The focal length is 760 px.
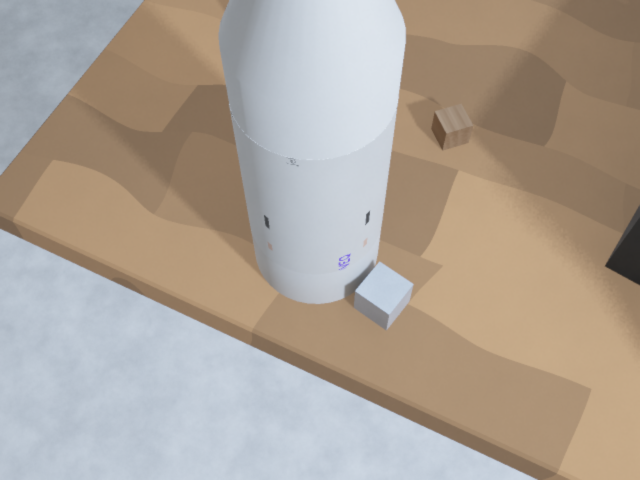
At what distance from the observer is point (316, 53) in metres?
0.28

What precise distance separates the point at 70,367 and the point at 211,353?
24.8 centimetres

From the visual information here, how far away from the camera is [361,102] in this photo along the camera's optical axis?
296mm

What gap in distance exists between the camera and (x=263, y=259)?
43.5cm

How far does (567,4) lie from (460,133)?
6.33 inches

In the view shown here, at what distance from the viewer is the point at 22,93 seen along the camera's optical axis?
1.63 meters

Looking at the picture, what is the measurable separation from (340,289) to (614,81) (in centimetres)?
25.7

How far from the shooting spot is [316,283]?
0.43m

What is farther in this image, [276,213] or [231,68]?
[276,213]

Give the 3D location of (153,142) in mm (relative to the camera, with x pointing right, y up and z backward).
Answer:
(-112, 66, -510)

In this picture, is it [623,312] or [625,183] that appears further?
[625,183]

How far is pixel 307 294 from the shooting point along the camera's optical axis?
44.2 cm

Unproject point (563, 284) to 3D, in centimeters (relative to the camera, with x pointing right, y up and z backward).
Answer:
(14.7, -2.7, -45.8)

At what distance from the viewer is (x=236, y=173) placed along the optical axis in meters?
0.50

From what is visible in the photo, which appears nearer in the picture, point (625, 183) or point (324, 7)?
point (324, 7)

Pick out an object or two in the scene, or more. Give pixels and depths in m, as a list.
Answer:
- cube (451, 127): 0.491 m

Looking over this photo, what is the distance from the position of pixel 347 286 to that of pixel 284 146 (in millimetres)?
146

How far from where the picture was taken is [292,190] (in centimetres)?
34.5
